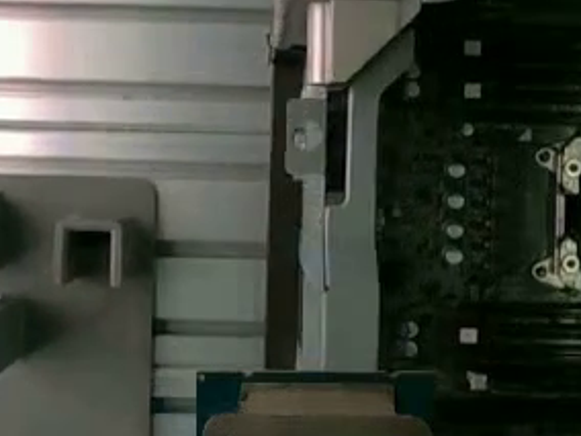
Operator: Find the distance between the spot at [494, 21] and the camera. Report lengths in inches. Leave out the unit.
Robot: 15.0
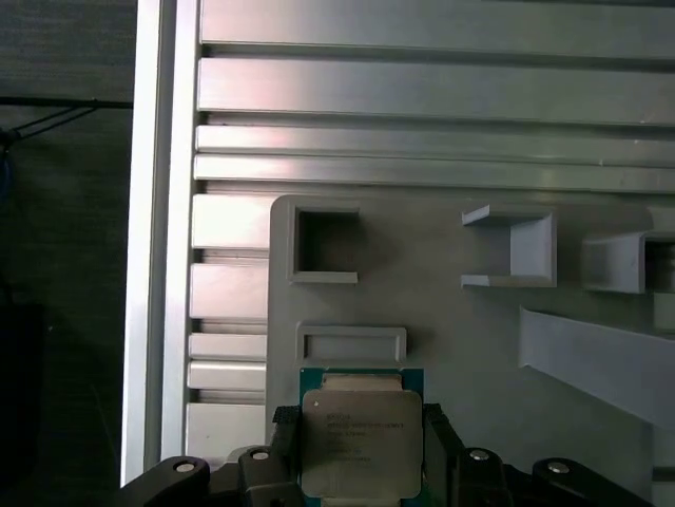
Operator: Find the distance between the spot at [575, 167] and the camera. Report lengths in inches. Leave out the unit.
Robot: 9.6
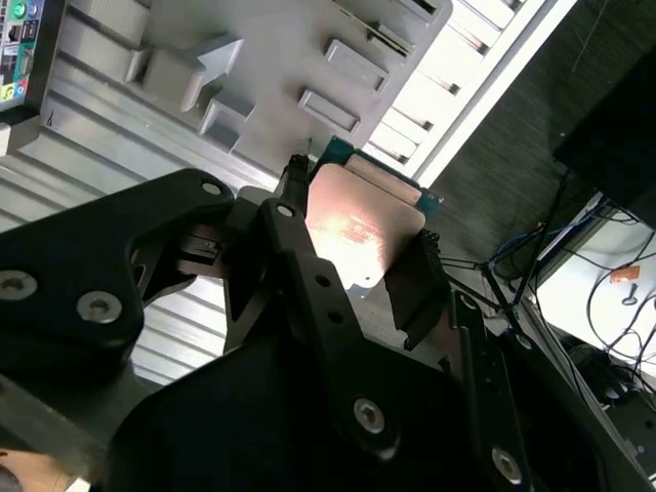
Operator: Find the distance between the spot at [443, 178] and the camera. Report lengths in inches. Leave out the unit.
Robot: 52.4
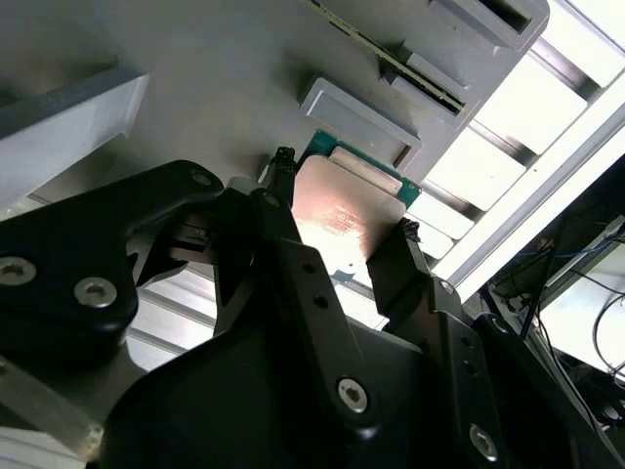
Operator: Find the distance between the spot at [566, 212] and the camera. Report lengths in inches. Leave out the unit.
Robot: 45.2
